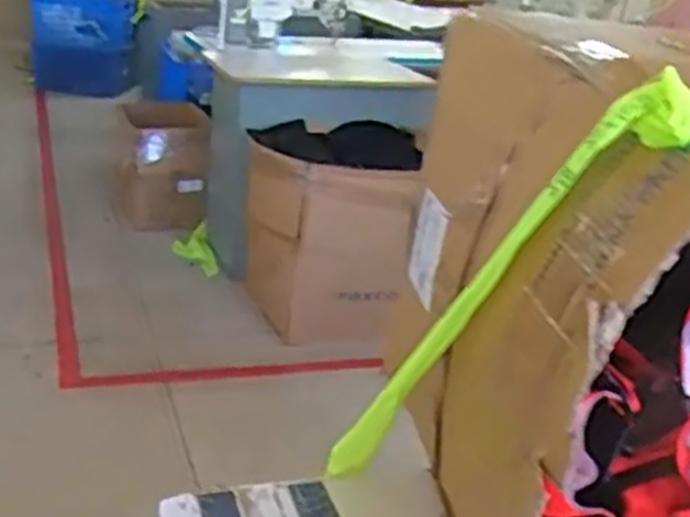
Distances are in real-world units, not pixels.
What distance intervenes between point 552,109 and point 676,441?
26.2 centimetres

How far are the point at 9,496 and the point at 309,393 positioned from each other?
75.9 cm

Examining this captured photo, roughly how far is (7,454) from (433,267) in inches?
59.13

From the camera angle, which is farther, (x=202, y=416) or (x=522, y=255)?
(x=202, y=416)

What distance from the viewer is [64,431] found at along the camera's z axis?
2.084 metres

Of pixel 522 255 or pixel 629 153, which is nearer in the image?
pixel 629 153

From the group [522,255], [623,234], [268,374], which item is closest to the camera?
[623,234]

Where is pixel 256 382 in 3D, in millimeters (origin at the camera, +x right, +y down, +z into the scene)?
(-236, 331, 2307)

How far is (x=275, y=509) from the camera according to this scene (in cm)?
83.8

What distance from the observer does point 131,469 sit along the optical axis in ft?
6.578

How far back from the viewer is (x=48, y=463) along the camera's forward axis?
6.505 ft

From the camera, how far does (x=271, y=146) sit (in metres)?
2.689

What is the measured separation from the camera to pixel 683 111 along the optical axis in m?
0.540

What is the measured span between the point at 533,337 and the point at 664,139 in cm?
16.1

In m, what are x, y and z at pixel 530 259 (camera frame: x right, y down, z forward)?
(0.132, 0.001, 0.629)

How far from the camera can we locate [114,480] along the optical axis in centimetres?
197.5

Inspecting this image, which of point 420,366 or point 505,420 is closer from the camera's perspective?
point 505,420

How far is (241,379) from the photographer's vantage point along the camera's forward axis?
2332 mm

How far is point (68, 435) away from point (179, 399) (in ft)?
0.997

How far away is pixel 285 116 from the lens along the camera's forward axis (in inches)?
109.41

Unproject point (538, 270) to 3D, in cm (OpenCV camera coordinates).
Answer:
(13.5, 0.8, 61.6)

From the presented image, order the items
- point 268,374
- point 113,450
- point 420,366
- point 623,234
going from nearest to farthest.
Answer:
point 623,234, point 420,366, point 113,450, point 268,374

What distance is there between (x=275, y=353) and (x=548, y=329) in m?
2.146
